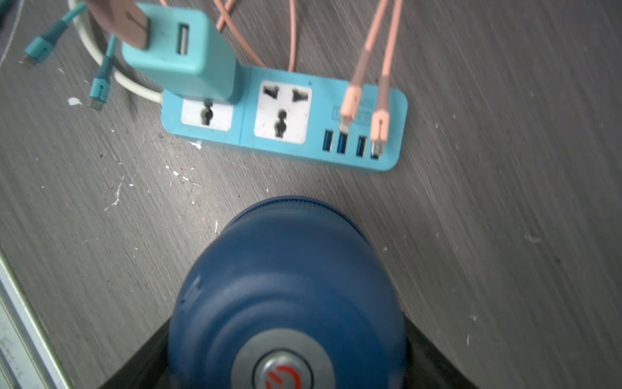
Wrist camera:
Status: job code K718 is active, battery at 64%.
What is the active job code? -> K718
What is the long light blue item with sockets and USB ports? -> A power strip
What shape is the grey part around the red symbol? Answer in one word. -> Round
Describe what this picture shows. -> A light blue power strip with a teal adapter and several cables lies on a dark, wood-grained surface, with a rounded dark blue object in front of it.
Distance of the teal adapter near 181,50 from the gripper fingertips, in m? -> 0.123 metres.
